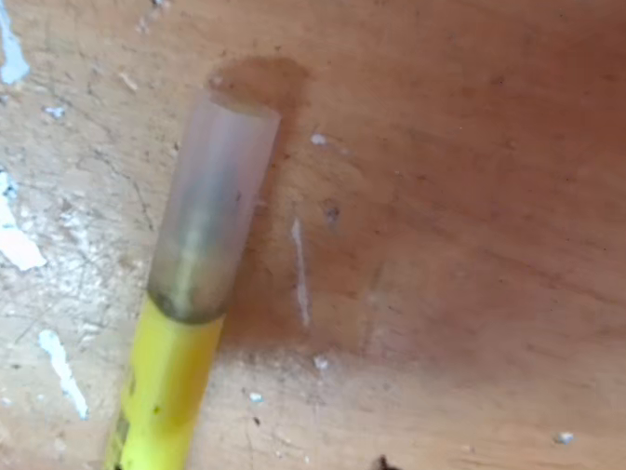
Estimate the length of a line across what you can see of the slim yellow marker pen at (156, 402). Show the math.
Actual span ≈ 1.5 cm
Opposite edges: (123, 393), (197, 414)
Apparent span = √((197 − 123)² + (414 − 393)²) = 77 px
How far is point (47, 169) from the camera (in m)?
0.116
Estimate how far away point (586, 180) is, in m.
0.116
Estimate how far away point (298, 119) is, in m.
0.114
